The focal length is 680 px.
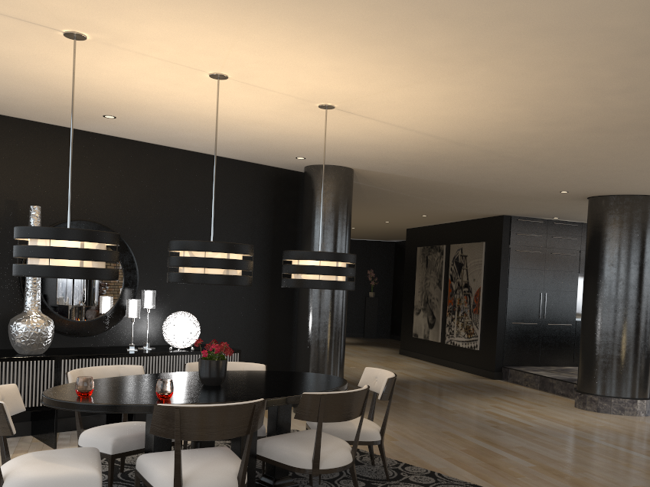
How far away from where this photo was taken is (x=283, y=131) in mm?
5910

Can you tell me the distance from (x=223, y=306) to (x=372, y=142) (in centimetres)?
242

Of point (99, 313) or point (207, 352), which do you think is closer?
point (207, 352)

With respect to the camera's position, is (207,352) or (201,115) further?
(201,115)

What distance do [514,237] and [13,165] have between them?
7829 millimetres

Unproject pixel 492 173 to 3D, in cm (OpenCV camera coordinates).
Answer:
(181, -75, 734)

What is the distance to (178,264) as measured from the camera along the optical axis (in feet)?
13.5

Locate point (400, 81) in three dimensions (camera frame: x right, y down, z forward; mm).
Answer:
(468, -1002, 4305)

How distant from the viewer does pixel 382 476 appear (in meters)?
4.97

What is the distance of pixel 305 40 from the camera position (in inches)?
146

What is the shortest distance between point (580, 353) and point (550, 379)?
4.60 feet

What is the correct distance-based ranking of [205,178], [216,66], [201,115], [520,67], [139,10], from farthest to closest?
[205,178] > [201,115] > [216,66] > [520,67] > [139,10]

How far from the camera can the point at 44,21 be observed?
365cm

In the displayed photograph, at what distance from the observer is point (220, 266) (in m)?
4.09

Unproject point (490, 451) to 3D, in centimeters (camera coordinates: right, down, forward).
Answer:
(151, 189, 597)

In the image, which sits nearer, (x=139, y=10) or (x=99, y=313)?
(x=139, y=10)

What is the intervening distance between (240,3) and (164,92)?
5.83ft

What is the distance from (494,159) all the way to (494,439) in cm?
274

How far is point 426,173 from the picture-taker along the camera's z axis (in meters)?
7.62

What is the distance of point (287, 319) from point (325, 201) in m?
1.46

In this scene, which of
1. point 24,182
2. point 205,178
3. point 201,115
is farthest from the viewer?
point 205,178

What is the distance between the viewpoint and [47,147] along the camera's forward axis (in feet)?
20.0

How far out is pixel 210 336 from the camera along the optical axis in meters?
7.09
